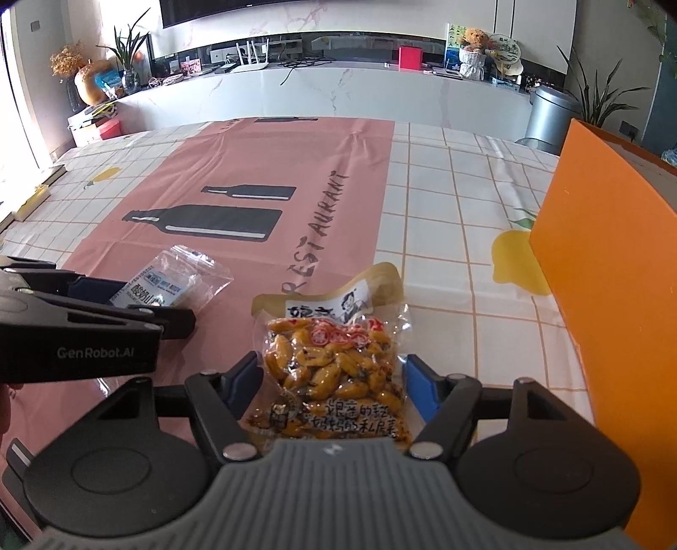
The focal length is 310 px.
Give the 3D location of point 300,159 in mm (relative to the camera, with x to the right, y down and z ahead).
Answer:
(-37, -139, 331)

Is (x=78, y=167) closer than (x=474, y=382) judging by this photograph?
No

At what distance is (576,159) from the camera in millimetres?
159

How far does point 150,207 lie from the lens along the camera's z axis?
285 millimetres

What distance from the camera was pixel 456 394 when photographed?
0.271ft

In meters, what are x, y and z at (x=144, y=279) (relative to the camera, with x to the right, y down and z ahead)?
(-0.126, -0.004, 0.184)

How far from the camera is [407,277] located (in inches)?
8.33

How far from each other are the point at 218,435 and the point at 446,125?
5.548 ft

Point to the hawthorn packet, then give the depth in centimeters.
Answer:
[169,285], 18.1 centimeters

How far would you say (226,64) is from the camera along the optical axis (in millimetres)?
1487

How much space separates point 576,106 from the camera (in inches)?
37.43

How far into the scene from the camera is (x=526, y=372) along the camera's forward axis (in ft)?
0.53

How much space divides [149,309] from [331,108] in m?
1.60

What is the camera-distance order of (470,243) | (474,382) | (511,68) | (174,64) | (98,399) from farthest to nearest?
(174,64)
(511,68)
(470,243)
(98,399)
(474,382)

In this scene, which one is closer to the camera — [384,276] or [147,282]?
[384,276]

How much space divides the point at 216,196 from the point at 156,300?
15.0 centimetres

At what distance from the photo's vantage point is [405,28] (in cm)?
124.3

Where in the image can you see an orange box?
(613, 275)

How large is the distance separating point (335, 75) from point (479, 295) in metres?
1.52
